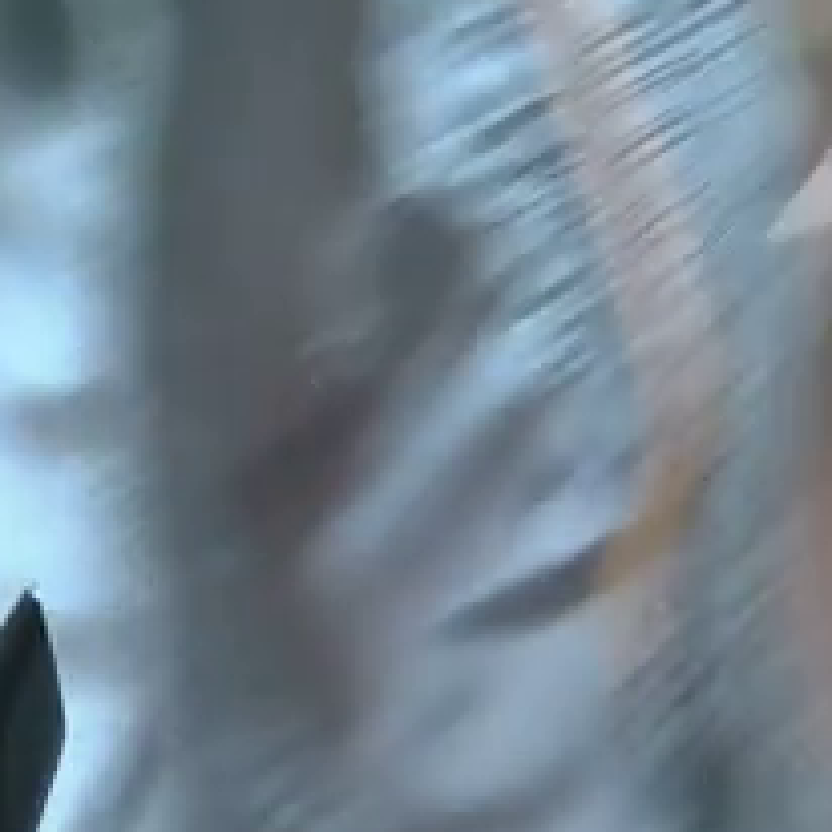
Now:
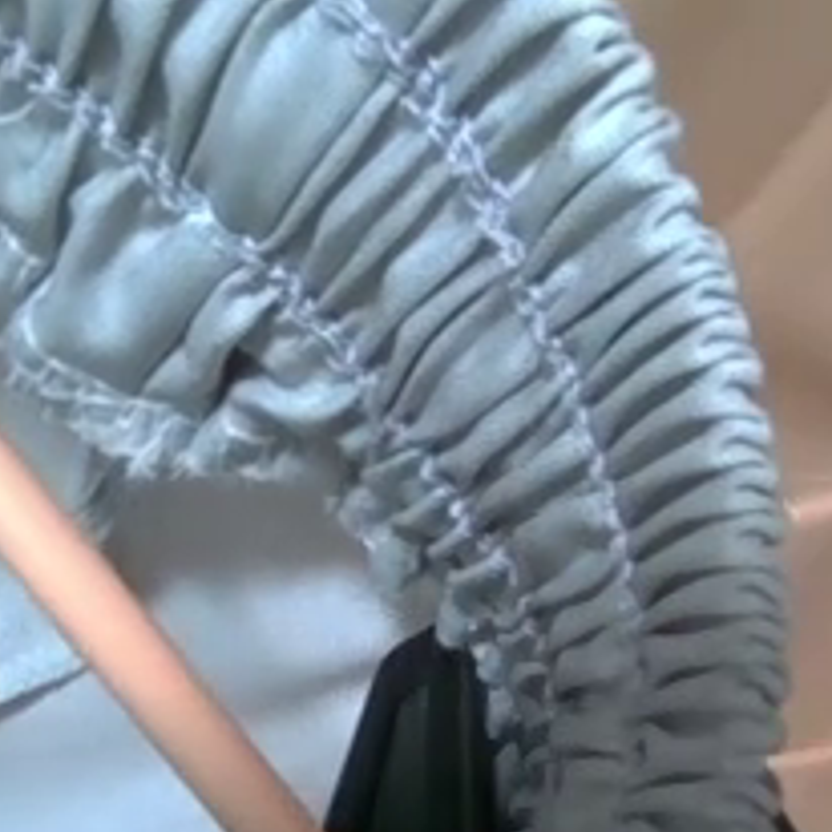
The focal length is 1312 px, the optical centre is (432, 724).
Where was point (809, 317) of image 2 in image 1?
out of view
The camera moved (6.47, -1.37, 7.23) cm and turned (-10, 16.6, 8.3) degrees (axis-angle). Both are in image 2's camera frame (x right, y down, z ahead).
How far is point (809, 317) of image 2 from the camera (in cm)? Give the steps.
In image 1: out of view, so can't triangulate
Depth by eye ≈ 53.0 cm
